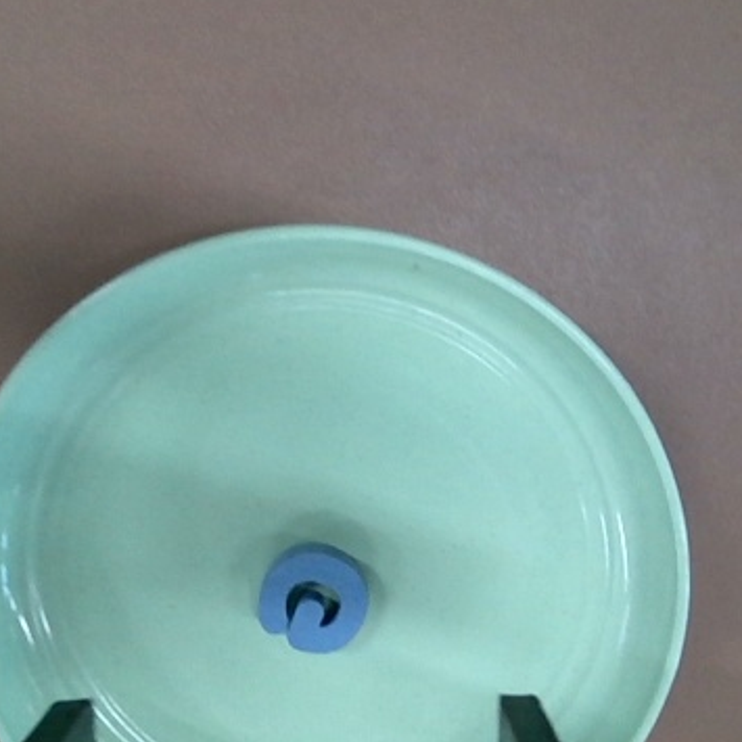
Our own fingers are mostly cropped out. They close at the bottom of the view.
You're looking through the wrist camera. How would you move to aim straight at the mint green plate at (513, 467)? right: 5.8 cm, then up: 4.1 cm
What is the two-direction offset between the gripper axis and the blue letter at (314, 598)? right: 0.1 cm, then up: 0.3 cm
If the end effector travels 2.8 cm straight along where it's pointed, does it stop short of the mint green plate at (513, 467)? yes
Compute the distance along the gripper's forward axis from the finger tips to the blue letter at (314, 598). around 6.7 cm
